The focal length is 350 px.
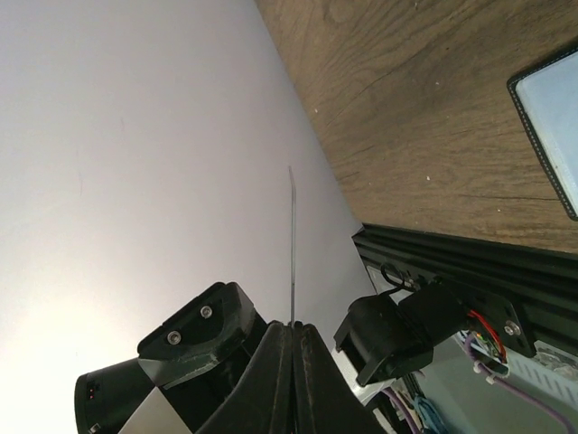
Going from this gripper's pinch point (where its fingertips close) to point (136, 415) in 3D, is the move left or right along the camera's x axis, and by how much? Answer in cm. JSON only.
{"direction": "left", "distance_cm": 8.4}

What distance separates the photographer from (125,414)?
0.231m

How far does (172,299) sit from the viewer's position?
65.3cm

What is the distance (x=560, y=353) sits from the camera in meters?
0.305

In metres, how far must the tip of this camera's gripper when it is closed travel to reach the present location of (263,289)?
0.604

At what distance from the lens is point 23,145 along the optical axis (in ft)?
1.948

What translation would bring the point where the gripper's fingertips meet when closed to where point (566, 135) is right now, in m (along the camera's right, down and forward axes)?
(0.161, -0.082, 0.107)

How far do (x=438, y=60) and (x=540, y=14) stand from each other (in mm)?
88

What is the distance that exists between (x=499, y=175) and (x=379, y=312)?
192 mm

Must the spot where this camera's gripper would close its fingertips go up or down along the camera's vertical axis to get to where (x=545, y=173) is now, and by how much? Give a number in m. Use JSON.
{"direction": "up", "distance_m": 0.064}

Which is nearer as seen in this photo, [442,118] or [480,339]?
[442,118]

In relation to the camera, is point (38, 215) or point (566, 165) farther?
point (38, 215)

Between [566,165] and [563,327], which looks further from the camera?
[563,327]

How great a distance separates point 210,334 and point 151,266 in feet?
1.628

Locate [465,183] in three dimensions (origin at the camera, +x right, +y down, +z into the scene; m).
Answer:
(0.164, -0.030, 0.322)

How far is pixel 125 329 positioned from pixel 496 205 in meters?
0.621

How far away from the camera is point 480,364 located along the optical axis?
17.34 inches

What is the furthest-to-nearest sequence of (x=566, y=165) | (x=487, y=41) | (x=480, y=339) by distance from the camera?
(x=480, y=339) → (x=487, y=41) → (x=566, y=165)

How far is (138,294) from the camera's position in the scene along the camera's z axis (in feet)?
2.098

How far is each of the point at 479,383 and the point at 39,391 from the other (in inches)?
28.25

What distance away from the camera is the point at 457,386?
1.851 ft

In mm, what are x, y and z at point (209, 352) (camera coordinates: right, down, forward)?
(-33, 57, 147)

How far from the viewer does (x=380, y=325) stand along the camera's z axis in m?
0.380

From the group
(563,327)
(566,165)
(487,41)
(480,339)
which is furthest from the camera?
(480,339)

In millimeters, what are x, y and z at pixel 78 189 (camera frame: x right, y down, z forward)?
(-366, -48, 612)

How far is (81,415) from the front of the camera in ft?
0.757

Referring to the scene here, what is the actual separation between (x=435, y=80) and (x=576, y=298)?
0.677 ft
